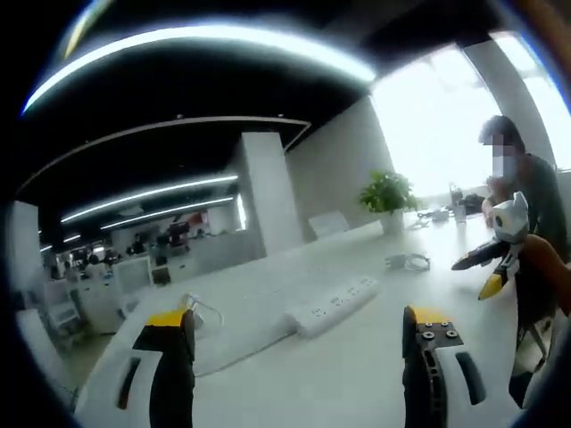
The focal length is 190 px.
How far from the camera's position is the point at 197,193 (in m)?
4.027

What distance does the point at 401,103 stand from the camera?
5.583 ft

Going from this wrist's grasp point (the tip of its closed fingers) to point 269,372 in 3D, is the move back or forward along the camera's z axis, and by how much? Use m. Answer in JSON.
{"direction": "forward", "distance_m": 0.075}

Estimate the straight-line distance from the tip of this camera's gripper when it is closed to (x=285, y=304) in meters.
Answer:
0.338

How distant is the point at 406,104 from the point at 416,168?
2.694 ft

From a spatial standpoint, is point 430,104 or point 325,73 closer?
point 430,104

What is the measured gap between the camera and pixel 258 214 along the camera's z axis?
2.724 meters

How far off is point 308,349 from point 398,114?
8.328 ft

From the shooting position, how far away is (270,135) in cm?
286.3

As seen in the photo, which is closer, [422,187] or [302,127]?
[422,187]

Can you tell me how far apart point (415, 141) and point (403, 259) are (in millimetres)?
2035

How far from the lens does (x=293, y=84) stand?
1.923m

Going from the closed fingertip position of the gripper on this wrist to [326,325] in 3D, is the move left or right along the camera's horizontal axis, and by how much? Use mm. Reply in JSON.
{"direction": "right", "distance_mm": 58}

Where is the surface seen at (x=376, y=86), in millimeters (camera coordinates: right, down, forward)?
(1125, -1843, 1867)

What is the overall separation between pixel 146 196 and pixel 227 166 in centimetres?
212.4

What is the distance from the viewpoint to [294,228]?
9.832 ft

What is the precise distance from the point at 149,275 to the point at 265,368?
1.787 m

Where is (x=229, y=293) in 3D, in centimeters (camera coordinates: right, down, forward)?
(-21.4, 23.6, 57.7)

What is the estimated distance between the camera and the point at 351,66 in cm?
163.8

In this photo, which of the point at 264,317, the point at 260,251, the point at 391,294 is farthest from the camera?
the point at 260,251

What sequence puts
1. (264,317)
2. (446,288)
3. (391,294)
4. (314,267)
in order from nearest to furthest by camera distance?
(446,288) → (391,294) → (264,317) → (314,267)

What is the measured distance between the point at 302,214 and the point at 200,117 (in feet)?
8.595

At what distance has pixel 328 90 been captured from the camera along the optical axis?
83.45 inches

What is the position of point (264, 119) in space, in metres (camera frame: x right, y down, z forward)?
(-0.429, -1.540, 2.460)

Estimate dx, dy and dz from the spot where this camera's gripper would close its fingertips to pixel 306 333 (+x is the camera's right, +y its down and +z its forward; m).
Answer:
(0.023, 0.126, 0.143)

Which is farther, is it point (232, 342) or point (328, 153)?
point (328, 153)

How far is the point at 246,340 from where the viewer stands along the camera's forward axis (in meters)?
0.293
